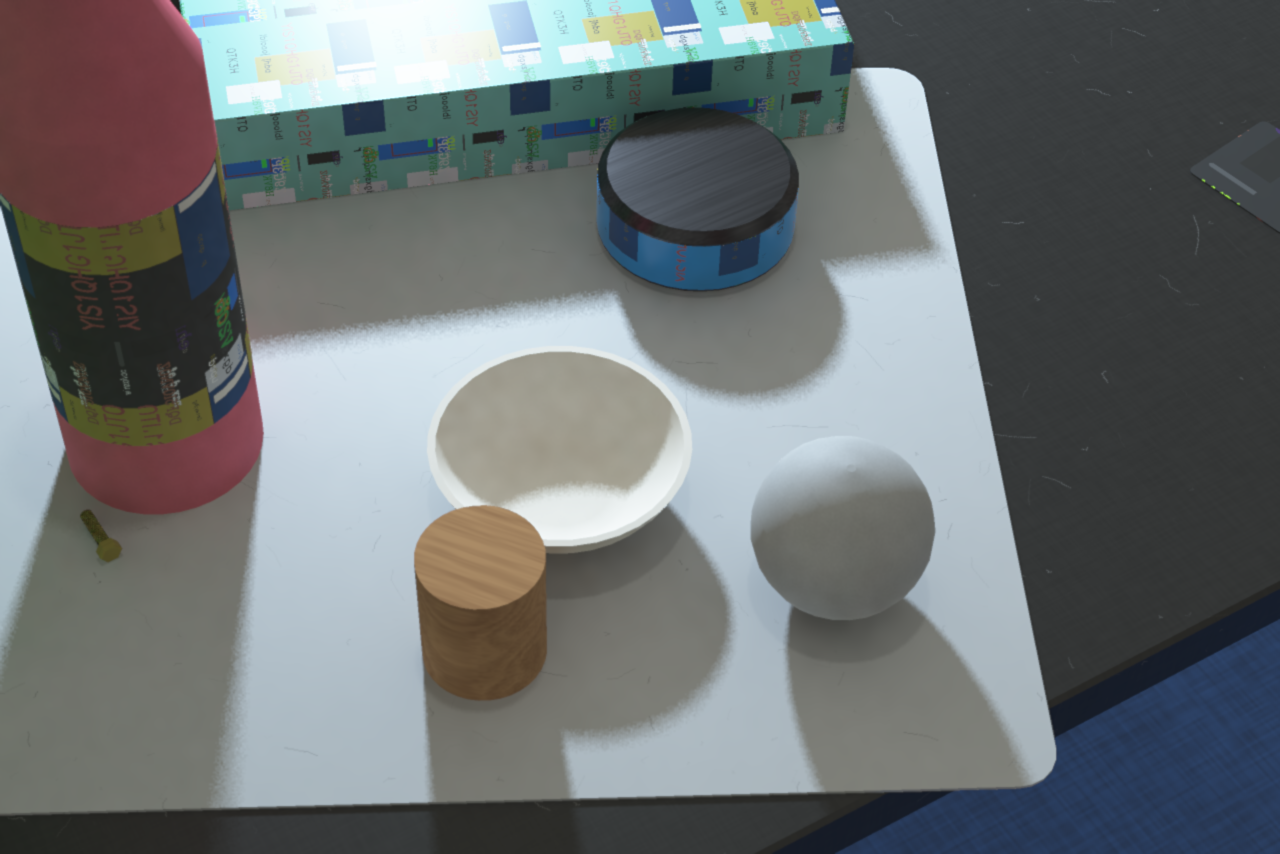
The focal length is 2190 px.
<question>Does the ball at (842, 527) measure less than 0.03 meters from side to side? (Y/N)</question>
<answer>N</answer>
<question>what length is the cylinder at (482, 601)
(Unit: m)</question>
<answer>I'd guess 0.070 meters.</answer>
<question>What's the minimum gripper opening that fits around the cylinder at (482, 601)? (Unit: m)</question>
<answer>0.044 meters or so.</answer>
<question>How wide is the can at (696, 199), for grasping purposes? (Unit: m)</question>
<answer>Maybe 0.083 meters.</answer>
